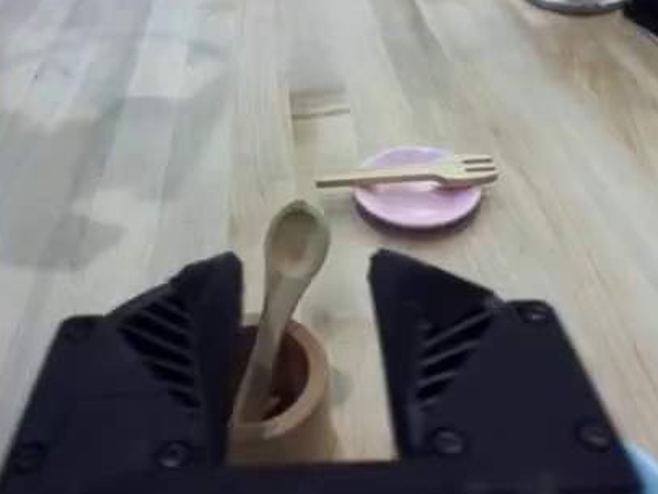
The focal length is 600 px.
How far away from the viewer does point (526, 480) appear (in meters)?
0.103

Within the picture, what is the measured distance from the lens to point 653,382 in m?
0.278

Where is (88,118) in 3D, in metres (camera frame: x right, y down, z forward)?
(-0.199, -0.107, 0.486)

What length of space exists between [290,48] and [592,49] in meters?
0.272

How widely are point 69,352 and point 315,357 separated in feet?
0.361

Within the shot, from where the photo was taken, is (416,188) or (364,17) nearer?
(416,188)

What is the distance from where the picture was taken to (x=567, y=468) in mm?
105

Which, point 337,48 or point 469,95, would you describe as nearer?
point 469,95

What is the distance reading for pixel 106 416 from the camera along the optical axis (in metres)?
0.117

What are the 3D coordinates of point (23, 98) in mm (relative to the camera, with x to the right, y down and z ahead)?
(-270, -131, 516)

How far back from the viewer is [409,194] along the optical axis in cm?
38.4

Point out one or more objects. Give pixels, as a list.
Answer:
- spoon (280,310)

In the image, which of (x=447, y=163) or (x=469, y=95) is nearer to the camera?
(x=447, y=163)

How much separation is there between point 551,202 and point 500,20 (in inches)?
11.48

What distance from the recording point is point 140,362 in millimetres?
131

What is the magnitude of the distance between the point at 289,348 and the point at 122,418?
0.127 meters

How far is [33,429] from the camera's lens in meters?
0.115

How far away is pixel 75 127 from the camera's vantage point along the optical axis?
0.473 meters
